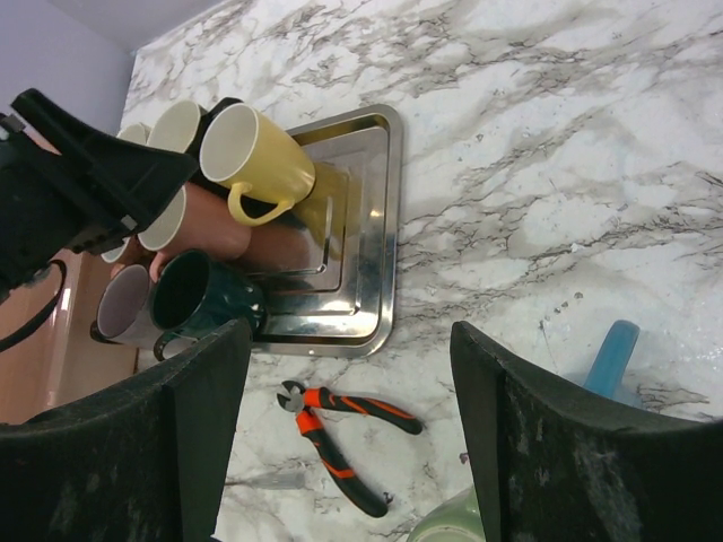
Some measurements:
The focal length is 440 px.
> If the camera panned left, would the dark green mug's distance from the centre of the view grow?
no
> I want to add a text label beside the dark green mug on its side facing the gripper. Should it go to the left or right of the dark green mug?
right
